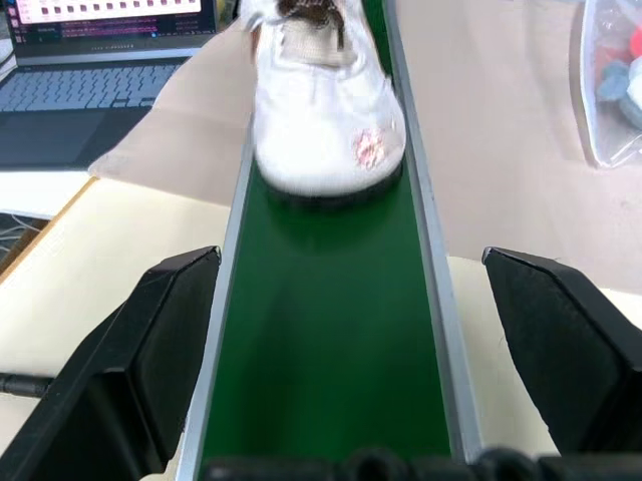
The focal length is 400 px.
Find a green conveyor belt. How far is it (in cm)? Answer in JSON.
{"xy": [326, 375], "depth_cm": 12.6}
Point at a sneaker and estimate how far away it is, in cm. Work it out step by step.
Pixel: (328, 117)
Opposite edges: (255, 103), (391, 88)
Size in pixels = sqrt((391 - 255)**2 + (103 - 88)**2) = 137 px
Actual size ~ 5.9 cm
Depth = focal length * actual size / size in pixels = 400 * 5.9 / 137 = 17.2 cm
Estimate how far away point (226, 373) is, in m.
0.127
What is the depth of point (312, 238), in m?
0.162
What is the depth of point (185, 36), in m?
0.548
